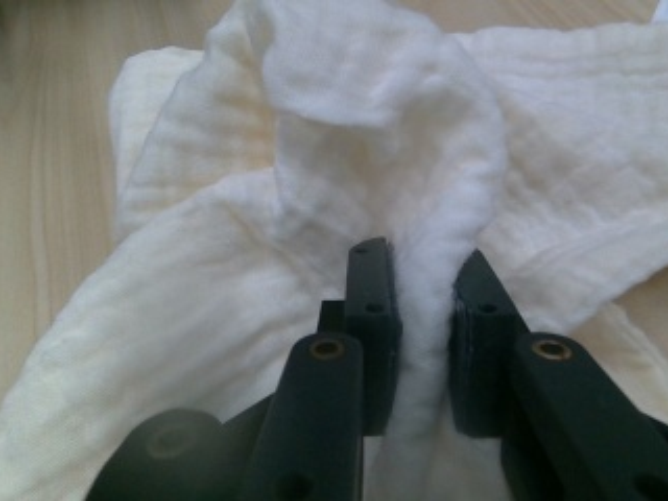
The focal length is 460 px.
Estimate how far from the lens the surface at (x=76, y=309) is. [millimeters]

114 millimeters or so.

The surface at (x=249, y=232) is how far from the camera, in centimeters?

Approximately 11.7 centimeters.

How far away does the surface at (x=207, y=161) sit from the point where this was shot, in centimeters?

Roughly 13.3 centimeters.

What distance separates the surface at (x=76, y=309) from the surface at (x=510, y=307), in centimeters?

~10.0 centimeters

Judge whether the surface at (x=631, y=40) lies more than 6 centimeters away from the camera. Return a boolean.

true

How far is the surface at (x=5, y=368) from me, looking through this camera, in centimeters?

The surface at (x=5, y=368) sits about 14.0 centimeters away.

